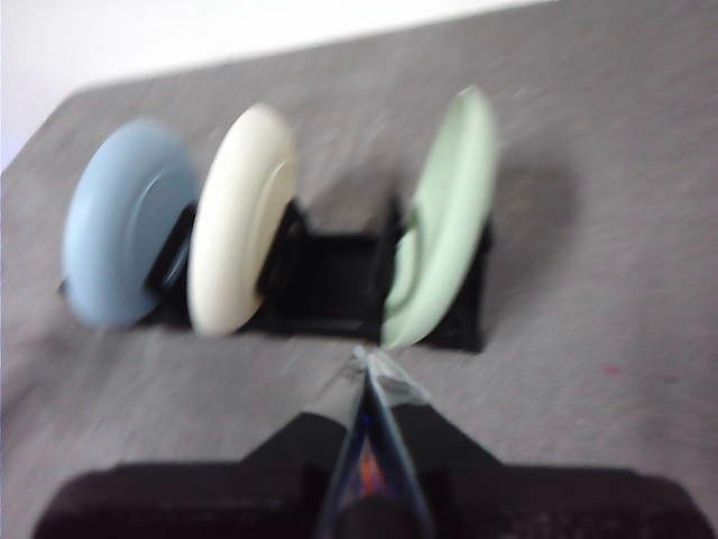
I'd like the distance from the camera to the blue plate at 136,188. Looks like 423 mm.
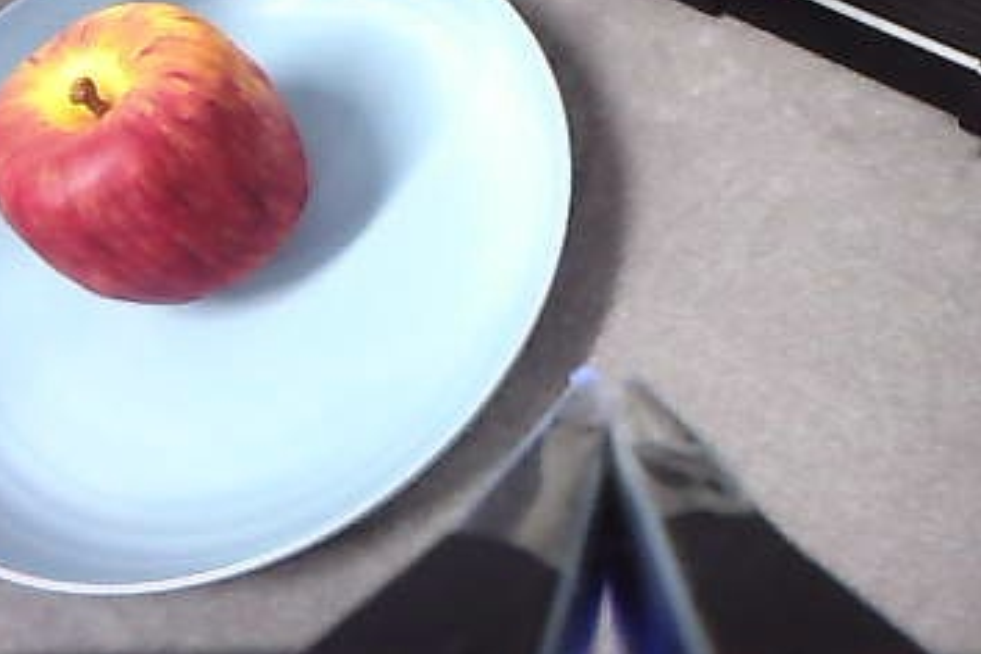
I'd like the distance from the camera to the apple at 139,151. Looks like 287 mm.
